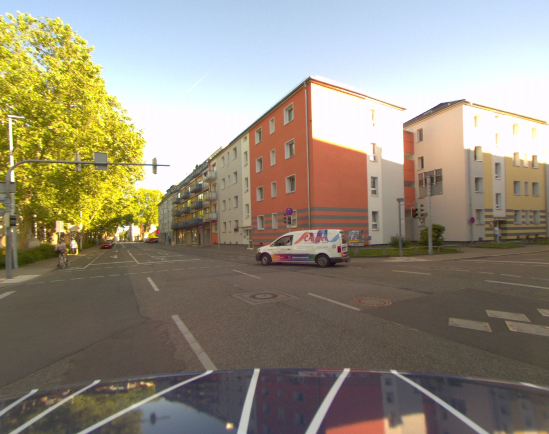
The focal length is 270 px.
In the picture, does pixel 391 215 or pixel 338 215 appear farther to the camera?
pixel 391 215

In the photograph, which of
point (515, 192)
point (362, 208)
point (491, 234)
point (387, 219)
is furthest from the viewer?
point (515, 192)

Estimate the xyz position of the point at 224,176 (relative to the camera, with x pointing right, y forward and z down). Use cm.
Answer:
(-654, 3368, -509)

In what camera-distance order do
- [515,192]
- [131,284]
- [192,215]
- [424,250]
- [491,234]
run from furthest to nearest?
[192,215] → [515,192] → [491,234] → [424,250] → [131,284]

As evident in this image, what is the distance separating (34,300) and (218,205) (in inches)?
1154

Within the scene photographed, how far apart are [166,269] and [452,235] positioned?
2392cm

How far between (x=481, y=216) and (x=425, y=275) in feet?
63.0

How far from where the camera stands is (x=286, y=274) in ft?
37.0

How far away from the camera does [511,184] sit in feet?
87.5

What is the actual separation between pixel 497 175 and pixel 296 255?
2399 centimetres

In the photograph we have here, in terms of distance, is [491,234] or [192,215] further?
[192,215]

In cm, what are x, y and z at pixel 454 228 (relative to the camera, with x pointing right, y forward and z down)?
(1554, 2432, 111)

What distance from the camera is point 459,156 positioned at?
24302 millimetres

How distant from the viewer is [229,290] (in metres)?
7.85

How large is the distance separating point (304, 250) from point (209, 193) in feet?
82.8

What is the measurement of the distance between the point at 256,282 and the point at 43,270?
45.8ft

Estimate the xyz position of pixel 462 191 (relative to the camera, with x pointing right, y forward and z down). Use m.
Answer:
(15.75, 23.93, -2.11)

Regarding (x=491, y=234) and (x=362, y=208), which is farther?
(x=491, y=234)

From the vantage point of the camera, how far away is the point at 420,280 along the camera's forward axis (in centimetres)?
933

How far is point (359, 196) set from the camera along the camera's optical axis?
21052mm

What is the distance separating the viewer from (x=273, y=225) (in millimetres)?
26282

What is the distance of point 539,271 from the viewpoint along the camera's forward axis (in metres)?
11.1

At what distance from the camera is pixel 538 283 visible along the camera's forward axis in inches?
340
